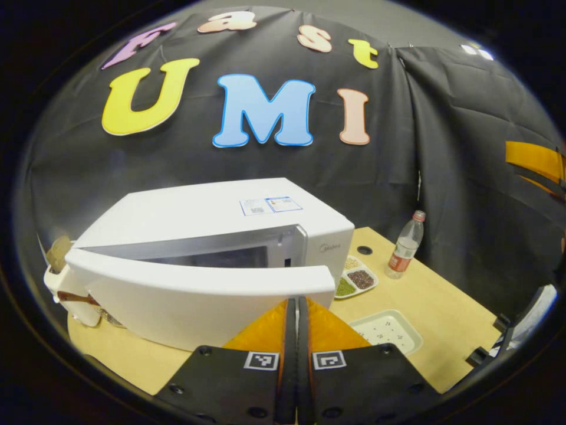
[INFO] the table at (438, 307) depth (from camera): 12.5 in
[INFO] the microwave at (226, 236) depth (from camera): 8.3 in
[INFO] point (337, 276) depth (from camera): 11.4 in
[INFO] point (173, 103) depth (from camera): 16.3 in
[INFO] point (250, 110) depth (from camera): 20.4 in
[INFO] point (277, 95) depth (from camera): 20.7 in
